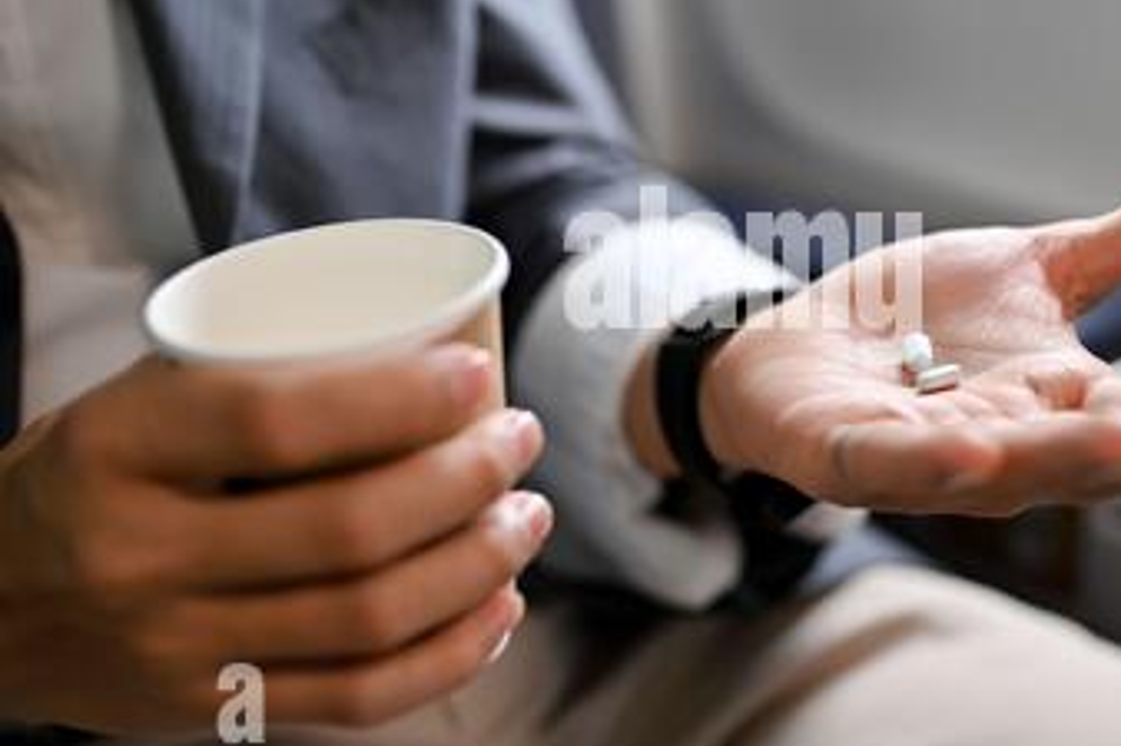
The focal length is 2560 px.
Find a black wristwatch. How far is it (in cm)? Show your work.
Position in the image: (744, 492)
Endpoints: (684, 316), (787, 588)
Size in pixels = √((787 − 684)² + (588 − 316)²) = 291 px
Real size ≈ 7.5 cm
Depth = focal length × real size ÷ size in pixels = 2560 × 7.5 ÷ 291 = 66.0 cm
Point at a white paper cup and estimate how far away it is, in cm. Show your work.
Position in the image: (336, 296)
Endpoints: (147, 316), (505, 280)
Size in pixels = √((505 − 147)² + (316 − 280)²) = 360 px
Real size ≈ 7.7 cm
Depth = focal length × real size ÷ size in pixels = 2560 × 7.7 ÷ 360 = 54.8 cm
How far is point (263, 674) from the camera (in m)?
0.534
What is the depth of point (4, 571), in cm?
54.1
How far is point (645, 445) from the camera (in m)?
0.689
